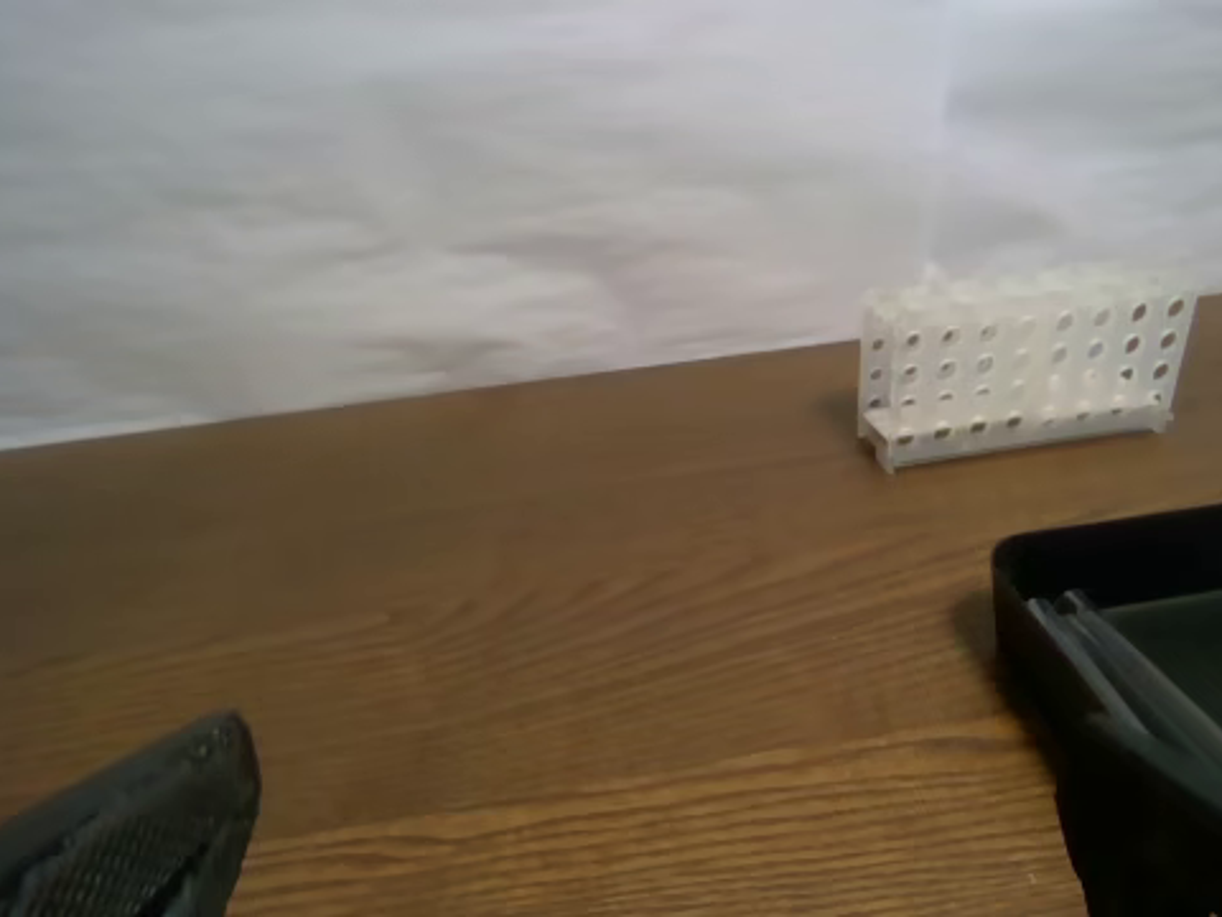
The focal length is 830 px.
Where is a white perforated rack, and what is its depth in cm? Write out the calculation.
Pixel: (1022, 360)
Endpoints: (861, 381), (1186, 334)
Size in the image = sqrt((1186 - 861)^2 + (381 - 334)^2) = 328 px
Physical size: about 18.9 cm
Depth = focal length * physical size / size in the image = 830 * 18.9 / 328 = 47.8 cm
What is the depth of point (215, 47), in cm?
49.8
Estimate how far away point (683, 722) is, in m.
0.33
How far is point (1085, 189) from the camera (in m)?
0.62
